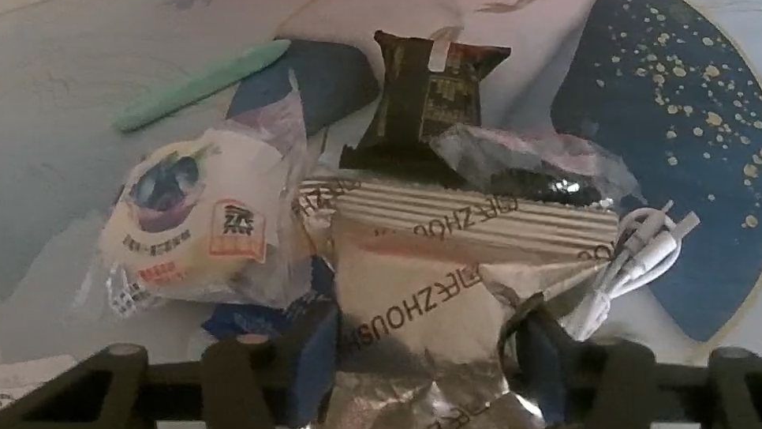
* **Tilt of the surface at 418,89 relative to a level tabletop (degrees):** 8°
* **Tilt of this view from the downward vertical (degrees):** 32°
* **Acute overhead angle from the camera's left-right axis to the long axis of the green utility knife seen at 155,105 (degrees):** 23°
